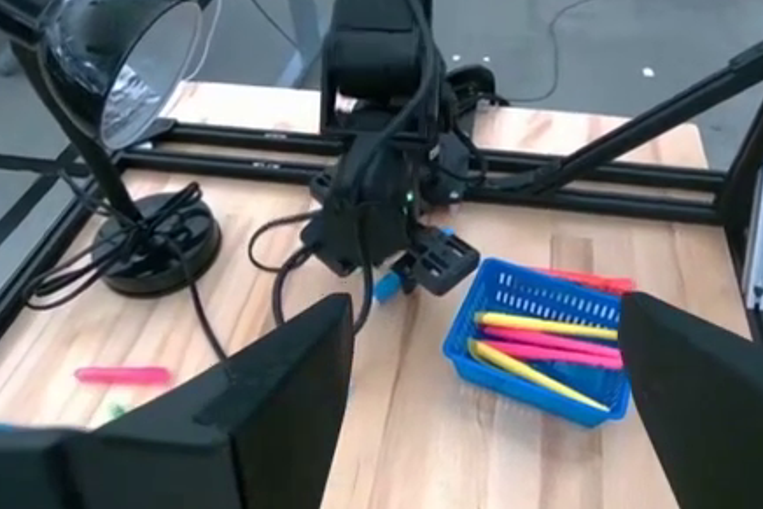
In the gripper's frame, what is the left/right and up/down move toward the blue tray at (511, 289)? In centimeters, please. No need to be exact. It's 6 centimeters to the right and 19 centimeters down in the gripper's frame.
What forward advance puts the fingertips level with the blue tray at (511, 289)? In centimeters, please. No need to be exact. I'd say 39 centimeters.
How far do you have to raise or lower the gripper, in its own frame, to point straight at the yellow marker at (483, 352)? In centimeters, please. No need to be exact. It's 23 centimeters down in the gripper's frame.
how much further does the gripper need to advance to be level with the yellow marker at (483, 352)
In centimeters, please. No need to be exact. The yellow marker at (483, 352): 34 centimeters.
